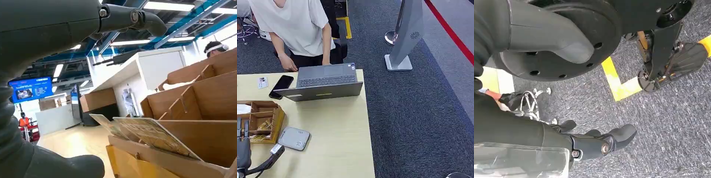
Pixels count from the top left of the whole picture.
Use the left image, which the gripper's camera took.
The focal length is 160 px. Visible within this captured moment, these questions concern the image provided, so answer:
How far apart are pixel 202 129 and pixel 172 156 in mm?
31

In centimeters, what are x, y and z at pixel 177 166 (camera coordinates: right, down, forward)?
(4.1, 5.4, 11.0)

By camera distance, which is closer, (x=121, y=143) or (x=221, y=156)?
(x=221, y=156)

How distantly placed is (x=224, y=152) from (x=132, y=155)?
0.09 metres

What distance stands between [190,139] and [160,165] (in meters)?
0.03

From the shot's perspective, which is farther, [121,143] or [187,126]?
[121,143]

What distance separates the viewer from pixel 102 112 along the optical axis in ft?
3.56

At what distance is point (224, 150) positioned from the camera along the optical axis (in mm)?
108

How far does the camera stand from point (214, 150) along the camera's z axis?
11.5 centimetres

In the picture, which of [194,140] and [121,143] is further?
[121,143]

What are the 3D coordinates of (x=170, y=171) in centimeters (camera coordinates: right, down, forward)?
(3.9, 6.2, 11.9)

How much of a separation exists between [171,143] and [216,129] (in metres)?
0.04

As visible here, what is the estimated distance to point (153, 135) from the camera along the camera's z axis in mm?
109

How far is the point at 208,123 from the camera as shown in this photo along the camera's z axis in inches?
4.47

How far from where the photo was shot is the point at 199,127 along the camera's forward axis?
121 millimetres

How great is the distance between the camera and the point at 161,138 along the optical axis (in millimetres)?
104

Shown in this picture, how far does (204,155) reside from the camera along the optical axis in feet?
0.41
